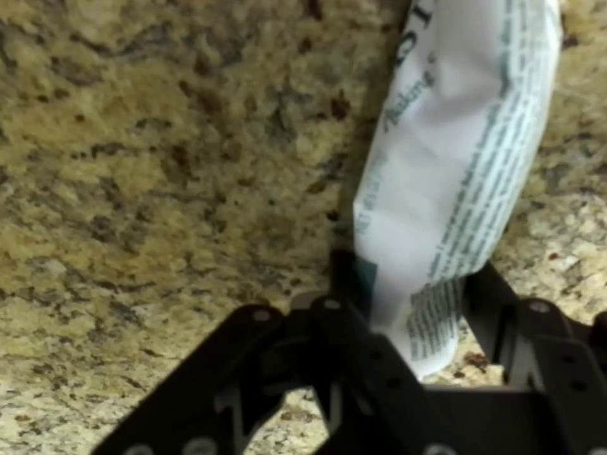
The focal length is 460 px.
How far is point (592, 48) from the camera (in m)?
0.130
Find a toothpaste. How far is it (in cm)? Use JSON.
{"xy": [449, 157], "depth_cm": 12.1}
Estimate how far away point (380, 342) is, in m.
0.101
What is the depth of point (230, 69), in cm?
13.2
